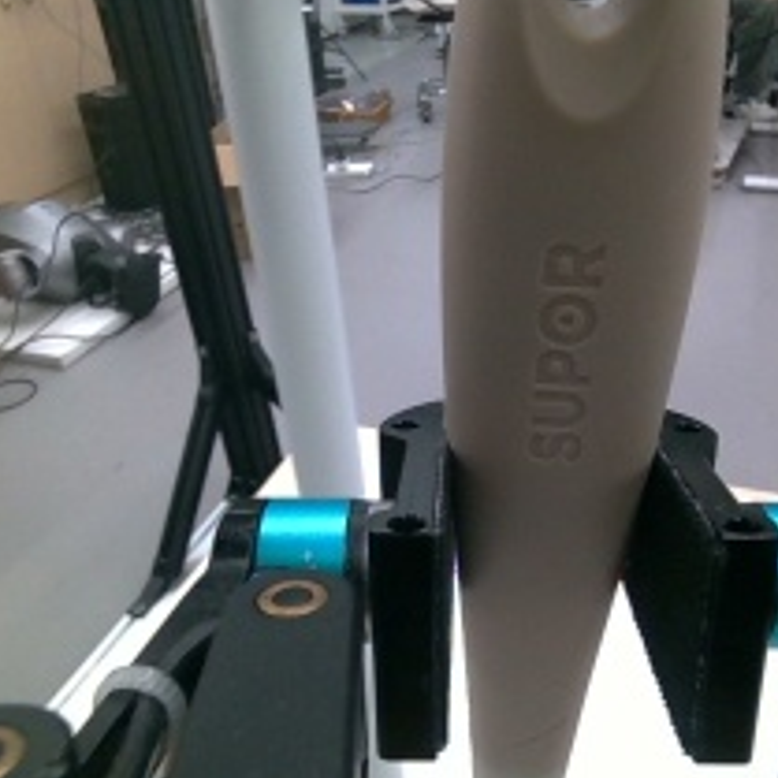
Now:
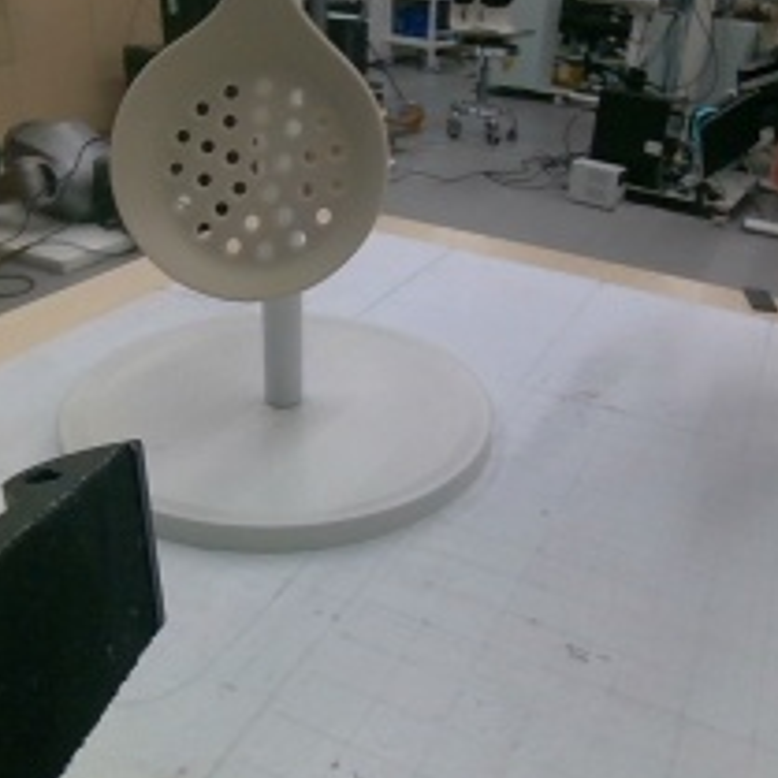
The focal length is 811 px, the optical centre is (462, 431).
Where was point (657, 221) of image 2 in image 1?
hidden
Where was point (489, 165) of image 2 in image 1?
hidden
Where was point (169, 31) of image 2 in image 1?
[118, 72]
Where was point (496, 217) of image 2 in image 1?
hidden
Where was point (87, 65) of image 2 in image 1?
[42, 121]
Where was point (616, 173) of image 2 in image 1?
hidden
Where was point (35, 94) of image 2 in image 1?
out of view
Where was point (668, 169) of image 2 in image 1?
hidden
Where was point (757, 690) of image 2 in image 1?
out of view
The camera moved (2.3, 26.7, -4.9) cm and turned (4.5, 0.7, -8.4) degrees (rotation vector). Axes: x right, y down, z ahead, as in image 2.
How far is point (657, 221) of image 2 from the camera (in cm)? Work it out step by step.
Same point in image 1: hidden, so can't triangulate
Estimated depth: about 303.1 cm
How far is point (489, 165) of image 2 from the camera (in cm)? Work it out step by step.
Same point in image 1: hidden, so can't triangulate
Estimated depth: about 346.0 cm
